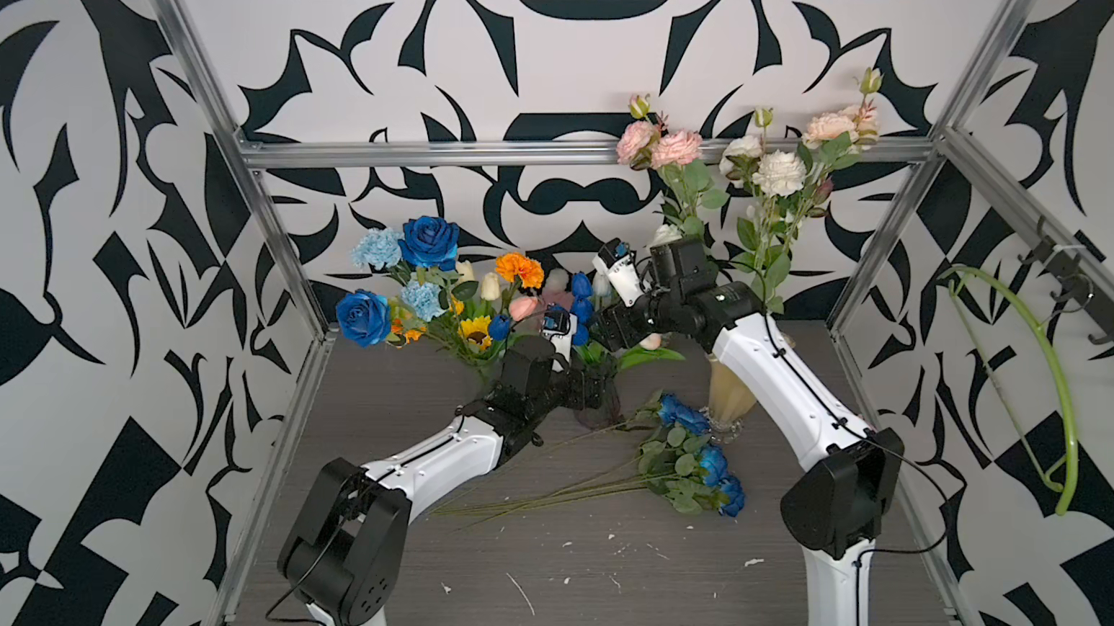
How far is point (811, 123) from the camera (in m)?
0.804
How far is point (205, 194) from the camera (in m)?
0.874
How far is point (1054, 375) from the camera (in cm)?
69.5
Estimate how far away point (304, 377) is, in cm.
120.1
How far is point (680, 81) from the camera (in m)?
0.883
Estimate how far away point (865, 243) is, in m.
1.127
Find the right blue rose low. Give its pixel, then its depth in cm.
(712, 495), 93.2 cm
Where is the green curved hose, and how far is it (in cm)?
(1068, 501), 68.3 cm
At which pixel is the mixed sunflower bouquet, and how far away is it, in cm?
(413, 280), 66.8 cm
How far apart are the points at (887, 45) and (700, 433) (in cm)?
67.7
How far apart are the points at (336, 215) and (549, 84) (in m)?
0.478
